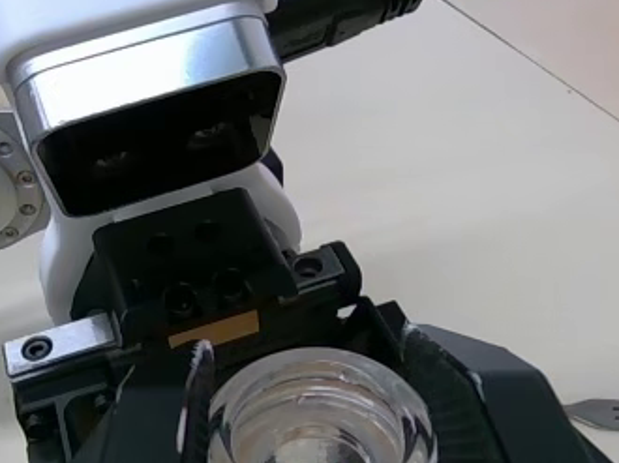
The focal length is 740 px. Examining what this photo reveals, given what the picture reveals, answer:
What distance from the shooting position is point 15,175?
0.204 meters

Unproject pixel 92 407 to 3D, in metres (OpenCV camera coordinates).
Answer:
(-0.039, 0.032, 0.129)

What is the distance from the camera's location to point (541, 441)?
68mm

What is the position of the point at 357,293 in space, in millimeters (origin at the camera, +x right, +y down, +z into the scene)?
(9, 12, 144)

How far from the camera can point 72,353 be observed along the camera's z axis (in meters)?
0.129

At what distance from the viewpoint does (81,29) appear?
102 millimetres

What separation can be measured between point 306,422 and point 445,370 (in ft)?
0.076

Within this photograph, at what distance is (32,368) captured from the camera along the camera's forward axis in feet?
0.417

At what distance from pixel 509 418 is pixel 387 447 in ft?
0.076

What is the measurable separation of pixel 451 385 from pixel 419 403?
0.010 metres

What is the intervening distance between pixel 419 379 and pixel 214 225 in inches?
2.37

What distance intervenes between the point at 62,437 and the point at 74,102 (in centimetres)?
6.2

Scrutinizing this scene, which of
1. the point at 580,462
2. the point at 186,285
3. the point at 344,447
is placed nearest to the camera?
the point at 580,462

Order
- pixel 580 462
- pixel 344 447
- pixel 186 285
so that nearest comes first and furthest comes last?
pixel 580 462, pixel 344 447, pixel 186 285

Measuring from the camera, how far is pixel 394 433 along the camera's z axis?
89 mm

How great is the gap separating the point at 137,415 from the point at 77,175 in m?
0.053

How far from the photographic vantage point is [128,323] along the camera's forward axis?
0.415ft

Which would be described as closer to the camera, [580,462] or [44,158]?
[580,462]

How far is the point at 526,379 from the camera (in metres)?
0.076

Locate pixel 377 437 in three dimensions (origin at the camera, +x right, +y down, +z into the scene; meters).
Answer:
(0.009, 0.026, 0.091)

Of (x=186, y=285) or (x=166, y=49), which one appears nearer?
(x=166, y=49)

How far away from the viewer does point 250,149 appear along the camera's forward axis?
132 millimetres
